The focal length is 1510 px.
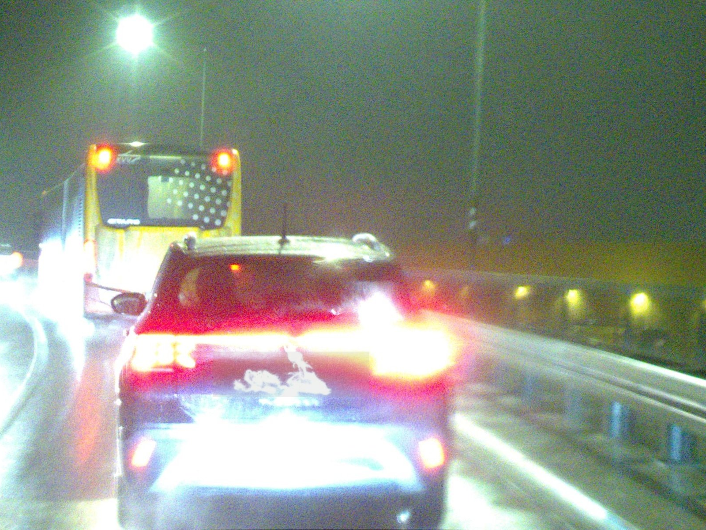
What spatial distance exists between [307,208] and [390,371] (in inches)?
32.2

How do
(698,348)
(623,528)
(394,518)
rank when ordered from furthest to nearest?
(698,348)
(623,528)
(394,518)

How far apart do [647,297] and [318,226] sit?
12.9 m

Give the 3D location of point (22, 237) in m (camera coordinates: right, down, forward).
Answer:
(-12.42, -1.00, 56.58)

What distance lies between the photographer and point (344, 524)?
675 centimetres

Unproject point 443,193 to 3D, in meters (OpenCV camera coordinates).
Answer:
(0.41, -0.32, 6.89)

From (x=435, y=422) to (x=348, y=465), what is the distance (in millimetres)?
449

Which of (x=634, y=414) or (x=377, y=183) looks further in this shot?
(x=634, y=414)

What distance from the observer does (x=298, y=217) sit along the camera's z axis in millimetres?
6989

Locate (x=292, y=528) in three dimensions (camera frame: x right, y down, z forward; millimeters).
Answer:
(-269, 1157, 6697)

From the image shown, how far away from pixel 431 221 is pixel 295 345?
828 mm

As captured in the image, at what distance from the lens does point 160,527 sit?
6712mm

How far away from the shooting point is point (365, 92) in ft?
22.9

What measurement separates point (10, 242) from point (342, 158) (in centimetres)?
5122

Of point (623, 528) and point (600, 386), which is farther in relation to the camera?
point (600, 386)

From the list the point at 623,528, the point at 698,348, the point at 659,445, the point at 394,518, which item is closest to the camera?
the point at 394,518

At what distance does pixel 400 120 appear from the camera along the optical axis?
6863 mm

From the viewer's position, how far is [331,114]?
6895 millimetres

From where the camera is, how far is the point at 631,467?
9961 millimetres

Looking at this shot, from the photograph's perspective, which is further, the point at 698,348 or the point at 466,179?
the point at 698,348

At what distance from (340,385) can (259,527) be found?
726 millimetres

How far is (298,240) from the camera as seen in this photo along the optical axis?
6.93 m

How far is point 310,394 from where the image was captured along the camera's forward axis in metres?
6.80
